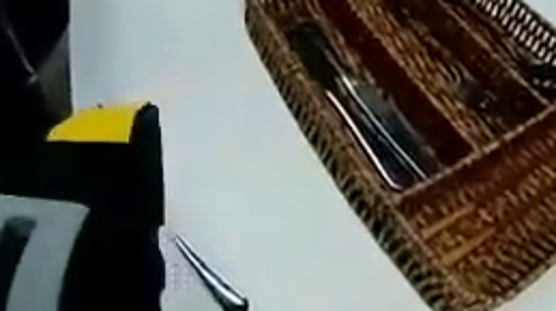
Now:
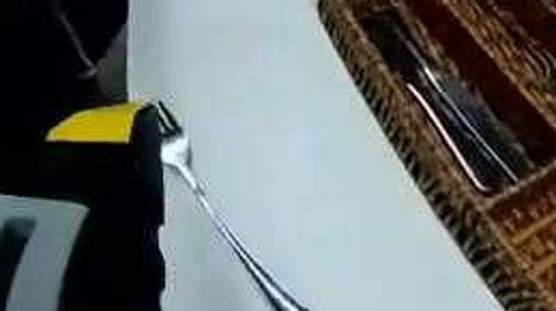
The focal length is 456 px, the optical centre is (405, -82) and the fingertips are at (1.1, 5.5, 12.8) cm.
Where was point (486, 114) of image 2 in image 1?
[399, 120]
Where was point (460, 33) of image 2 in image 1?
[374, 44]
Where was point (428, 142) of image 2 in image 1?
[342, 143]
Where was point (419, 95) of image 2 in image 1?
[336, 101]
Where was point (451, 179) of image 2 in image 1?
[363, 176]
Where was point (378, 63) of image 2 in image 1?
[297, 71]
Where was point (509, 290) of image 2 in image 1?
[421, 277]
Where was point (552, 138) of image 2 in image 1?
[457, 141]
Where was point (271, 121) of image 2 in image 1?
[203, 123]
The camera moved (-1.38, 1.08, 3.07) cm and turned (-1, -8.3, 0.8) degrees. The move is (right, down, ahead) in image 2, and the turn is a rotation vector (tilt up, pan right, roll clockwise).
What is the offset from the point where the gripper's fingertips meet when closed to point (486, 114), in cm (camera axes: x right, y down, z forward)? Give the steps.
Match in image 1: (399, 120)
Lens distortion: too large to triangulate
Depth by eye ~ 31.8 cm
Right of the camera ~ 6.1 cm
Down from the camera ~ 14.9 cm
From the fingertips = (right, down, depth) - fingertips = (6.1, 14.9, 31.8) - (1.1, 5.5, 12.8) = (5.0, 9.4, 19.0) cm
Would closing now pinch that exact spot? no
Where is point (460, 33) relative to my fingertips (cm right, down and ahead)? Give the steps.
Match in image 1: (374, 44)
Lens distortion: too large to triangulate
Depth by eye ~ 35.4 cm
Right of the camera ~ 4.4 cm
Down from the camera ~ 9.2 cm
From the fingertips = (right, down, depth) - fingertips = (4.4, 9.2, 35.4) - (1.1, 5.5, 12.8) = (3.3, 3.7, 22.6) cm
Would closing now pinch that exact spot? no
